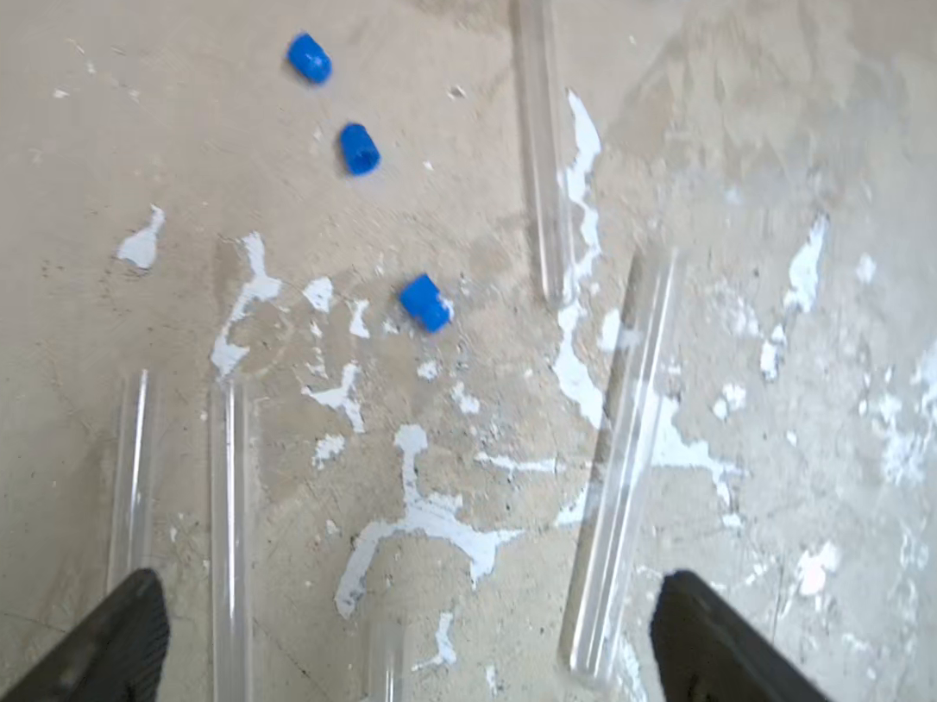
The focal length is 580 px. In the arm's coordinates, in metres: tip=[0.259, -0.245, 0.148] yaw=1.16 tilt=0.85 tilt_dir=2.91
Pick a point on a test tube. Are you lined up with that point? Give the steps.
Test tube: pixel (601, 577)
Spot straight below the gripper: (486, 554)
Offset right in the picture ≈ 0.042 m
Offset up in the picture ≈ -0.007 m
Picture right, in the arm's axes = (cos(yaw), sin(yaw)) = (cos(1.16), sin(1.16)) = (0.399, 0.917)
Picture up, in the arm's axes = (-sin(yaw), cos(yaw)) = (-0.917, 0.399)
Move = offset right * picture right + offset up * picture up = 0.042 * (0.399, 0.917) + (-0.007) * (-0.917, 0.399) = (0.023, 0.036) m
Target = tip + move = (0.259, -0.245) + (0.023, 0.036) = (0.282, -0.209) m
Length of the move = sqrt(0.023^2 + 0.036^2) = 0.043 m
Lined up (within 0.02 m)? 0.043 >= 0.02, so no
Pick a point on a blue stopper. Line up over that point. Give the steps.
Blue stopper: pixel (424, 303)
Spot straight below the gripper: (486, 554)
Offset right in the picture ≈ -0.019 m
Offset up in the picture ≈ 0.090 m
Picture right, in the arm's axes = (cos(yaw), sin(yaw)) = (cos(1.16), sin(1.16)) = (0.399, 0.917)
Picture up, in the arm's axes = (-sin(yaw), cos(yaw)) = (-0.917, 0.399)
Move = offset right * picture right + offset up * picture up = -0.019 * (0.399, 0.917) + 0.090 * (-0.917, 0.399) = (-0.090, 0.018) m
Target = tip + move = (0.259, -0.245) + (-0.090, 0.018) = (0.169, -0.227) m
Length of the move = sqrt((-0.090)^2 + 0.018^2) = 0.092 m
Lined up already (within 0.02 m)? 0.092 >= 0.02, so no
